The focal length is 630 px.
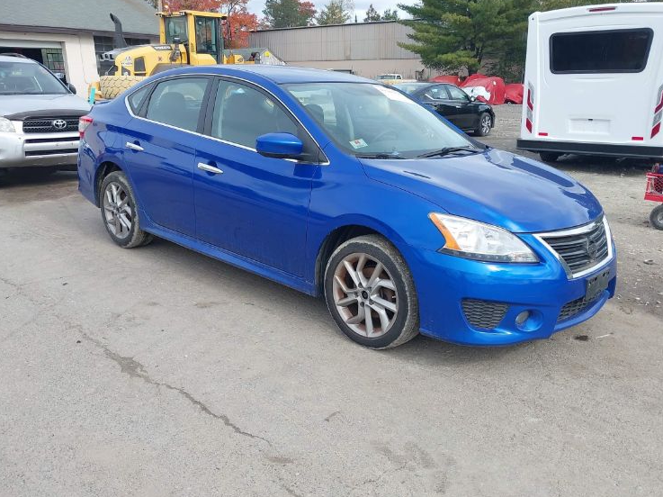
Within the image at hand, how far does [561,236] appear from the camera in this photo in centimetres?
361

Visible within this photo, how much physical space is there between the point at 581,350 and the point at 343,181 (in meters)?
1.89

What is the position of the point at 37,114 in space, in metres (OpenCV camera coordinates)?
(-4.05, -1.84, 8.76)

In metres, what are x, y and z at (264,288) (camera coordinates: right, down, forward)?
(-0.54, 0.33, 5.11)

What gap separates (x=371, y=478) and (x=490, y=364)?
138cm

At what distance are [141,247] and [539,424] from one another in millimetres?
4280

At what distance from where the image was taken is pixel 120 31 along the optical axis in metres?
23.7

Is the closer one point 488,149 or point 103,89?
point 488,149

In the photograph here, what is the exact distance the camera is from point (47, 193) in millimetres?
9040

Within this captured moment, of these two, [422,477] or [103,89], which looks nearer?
[422,477]

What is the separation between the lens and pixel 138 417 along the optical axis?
322 centimetres

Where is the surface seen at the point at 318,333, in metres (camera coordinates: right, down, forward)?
(-0.08, 0.58, 4.25)

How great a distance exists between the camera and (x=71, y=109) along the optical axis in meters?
9.16

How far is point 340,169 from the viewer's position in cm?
403

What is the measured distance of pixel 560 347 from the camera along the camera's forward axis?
405 centimetres

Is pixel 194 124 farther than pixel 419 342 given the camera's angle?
Yes

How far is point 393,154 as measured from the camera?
4304 mm

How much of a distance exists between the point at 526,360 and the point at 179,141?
3.14 m

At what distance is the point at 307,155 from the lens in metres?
4.18

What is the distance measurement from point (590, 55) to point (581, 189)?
705 cm

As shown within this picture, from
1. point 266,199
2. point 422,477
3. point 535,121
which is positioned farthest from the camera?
point 535,121

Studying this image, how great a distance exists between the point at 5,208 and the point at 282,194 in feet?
17.6

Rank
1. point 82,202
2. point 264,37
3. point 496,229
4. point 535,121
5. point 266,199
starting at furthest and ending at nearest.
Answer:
point 264,37
point 535,121
point 82,202
point 266,199
point 496,229
